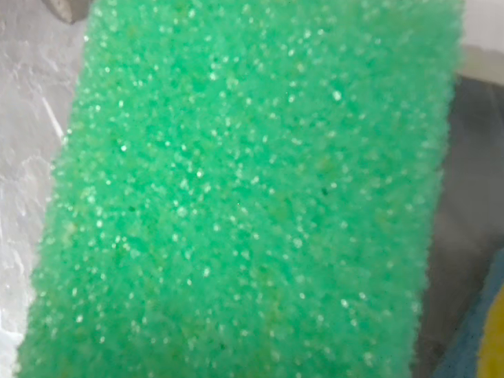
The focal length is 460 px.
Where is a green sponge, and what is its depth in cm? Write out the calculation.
Position in the image: (215, 358)
Edges: (40, 255), (417, 319)
Apparent size = sqrt((417 - 40)**2 + (319 - 255)**2) = 382 px
Actual size ~ 6.6 cm
Depth = focal length * actual size / apparent size = 460 * 6.6 / 382 = 7.9 cm
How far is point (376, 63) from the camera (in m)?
0.082
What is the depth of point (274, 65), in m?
0.083
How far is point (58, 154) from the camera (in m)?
0.191
